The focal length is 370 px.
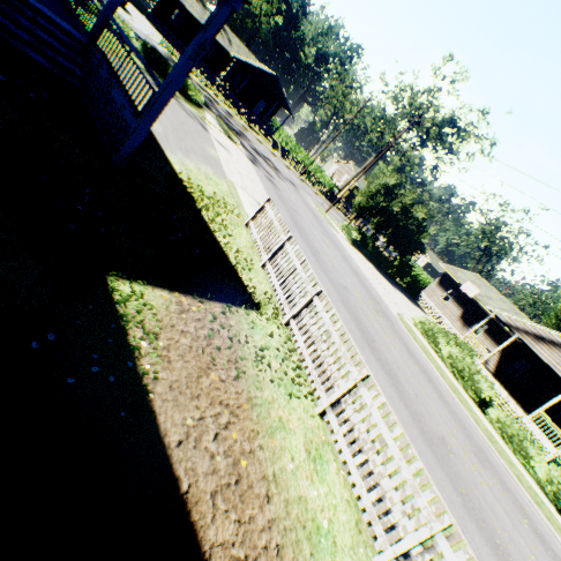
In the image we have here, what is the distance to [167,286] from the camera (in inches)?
256

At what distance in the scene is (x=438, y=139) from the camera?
51.1 metres

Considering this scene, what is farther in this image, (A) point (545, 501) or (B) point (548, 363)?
(B) point (548, 363)

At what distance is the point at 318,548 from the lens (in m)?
4.55

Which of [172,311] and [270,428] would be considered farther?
[172,311]

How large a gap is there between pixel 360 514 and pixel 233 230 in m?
8.07

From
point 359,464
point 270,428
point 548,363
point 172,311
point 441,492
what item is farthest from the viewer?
point 548,363

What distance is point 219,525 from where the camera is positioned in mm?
3839

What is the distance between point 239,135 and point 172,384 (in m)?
29.2

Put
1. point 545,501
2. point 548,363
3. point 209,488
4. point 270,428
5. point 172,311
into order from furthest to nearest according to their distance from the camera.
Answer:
point 548,363
point 545,501
point 172,311
point 270,428
point 209,488

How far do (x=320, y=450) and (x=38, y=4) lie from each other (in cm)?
1270

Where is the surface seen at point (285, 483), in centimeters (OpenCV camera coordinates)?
(7, 278, 500)

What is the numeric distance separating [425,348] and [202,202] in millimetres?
15877

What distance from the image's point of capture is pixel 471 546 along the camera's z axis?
760 centimetres

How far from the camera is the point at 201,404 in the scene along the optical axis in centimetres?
496

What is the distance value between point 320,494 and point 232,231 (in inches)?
306

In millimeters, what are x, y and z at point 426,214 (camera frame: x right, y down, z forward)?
(14091, -6439, 35579)

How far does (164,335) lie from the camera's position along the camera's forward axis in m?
5.46

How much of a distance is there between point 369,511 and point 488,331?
1322 inches

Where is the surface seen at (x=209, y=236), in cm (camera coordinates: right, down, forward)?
(-185, -116, 966)

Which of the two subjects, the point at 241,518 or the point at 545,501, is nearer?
the point at 241,518

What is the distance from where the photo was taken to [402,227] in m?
34.3

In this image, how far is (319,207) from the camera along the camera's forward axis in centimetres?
3538
